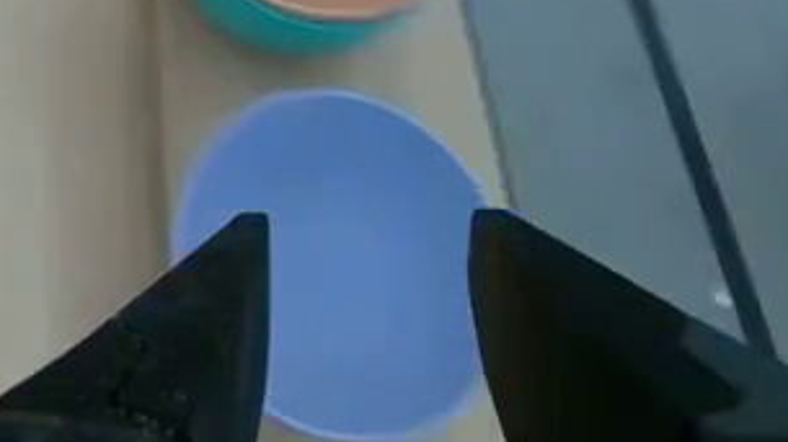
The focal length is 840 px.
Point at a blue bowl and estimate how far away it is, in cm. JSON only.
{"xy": [324, 161], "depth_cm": 39.5}
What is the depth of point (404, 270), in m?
0.396
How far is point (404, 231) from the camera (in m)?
0.399
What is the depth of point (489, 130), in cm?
49.9
